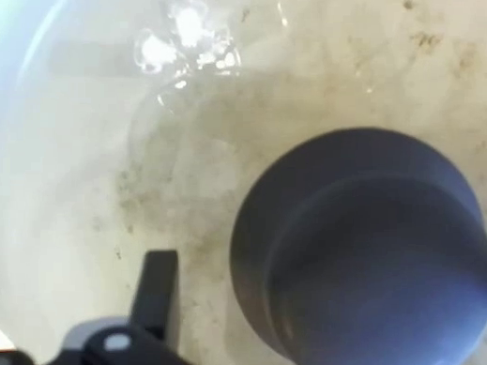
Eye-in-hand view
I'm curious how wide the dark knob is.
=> 6.3 centimetres
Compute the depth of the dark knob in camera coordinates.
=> 15.2 centimetres
